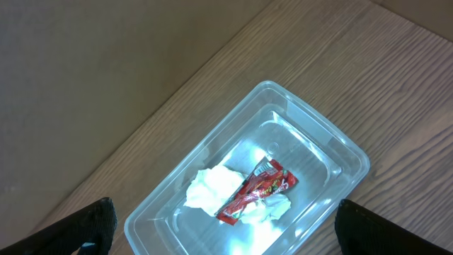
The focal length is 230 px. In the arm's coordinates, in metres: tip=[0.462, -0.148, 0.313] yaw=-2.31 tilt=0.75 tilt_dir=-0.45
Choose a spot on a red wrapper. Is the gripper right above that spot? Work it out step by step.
Red wrapper: pixel (270, 180)
Going straight down, the gripper lands at: (271, 198)
Error right in the image ≈ -0.002 m
Error up in the image ≈ 0.028 m
Image right, in the arm's axes = (cos(yaw), sin(yaw)) = (cos(-2.31), sin(-2.31)) = (-0.674, -0.739)
Image up, in the arm's axes = (-sin(yaw), cos(yaw)) = (0.739, -0.674)
Move = error right * image right + error up * image up = -0.002 * (-0.674, -0.739) + 0.028 * (0.739, -0.674) = (0.022, -0.017) m
Target = tip + move = (0.462, -0.148) + (0.022, -0.017) = (0.484, -0.165) m
Length of the move = sqrt(0.022^2 + (-0.017)^2) = 0.028 m
Lined up (within 0.02 m)? 0.028 >= 0.02, so no
